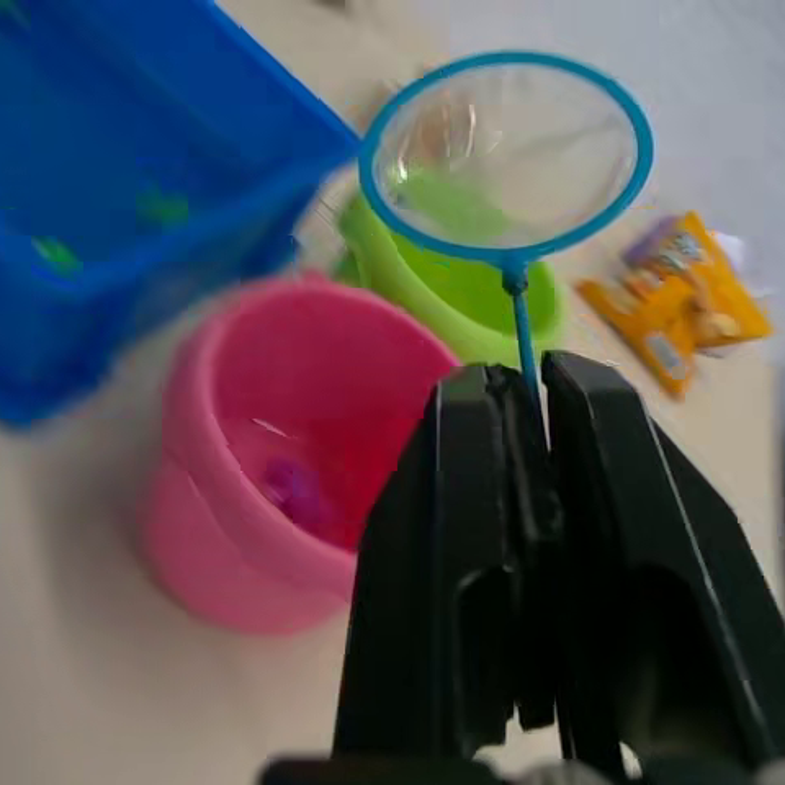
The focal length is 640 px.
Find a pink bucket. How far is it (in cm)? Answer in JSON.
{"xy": [288, 412], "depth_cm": 26.0}
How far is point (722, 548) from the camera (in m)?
0.061
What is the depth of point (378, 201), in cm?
17.2
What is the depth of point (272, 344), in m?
0.230
